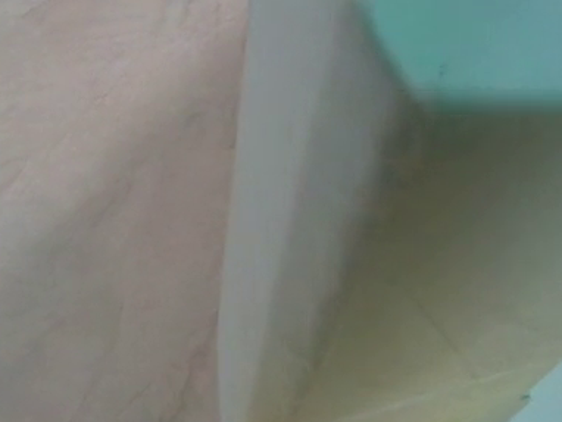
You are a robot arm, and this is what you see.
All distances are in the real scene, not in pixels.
The vector from point column 83, row 277 to point column 556, row 409 has a length of 217 mm.
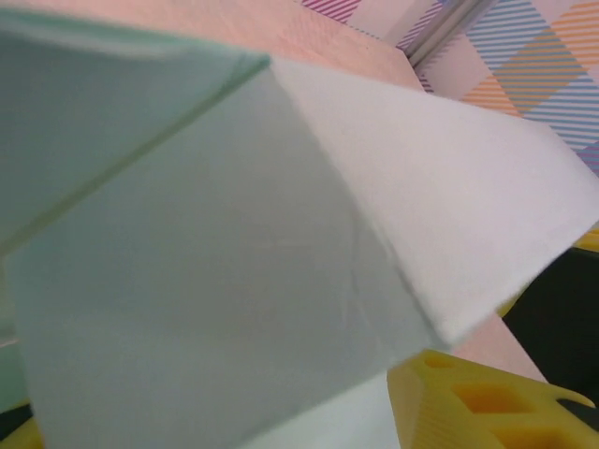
The vector from point column 499, row 327 to point column 504, row 399 has a length of 357 mm.
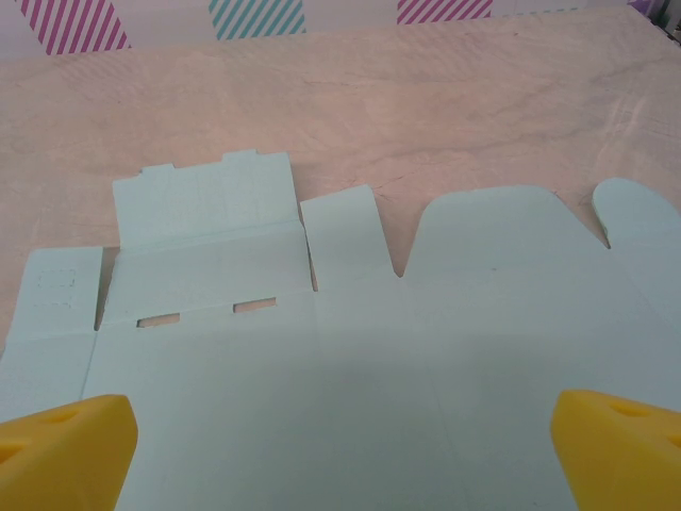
The vector from point column 297, row 190 to point column 403, row 476 has a length of 159 mm.
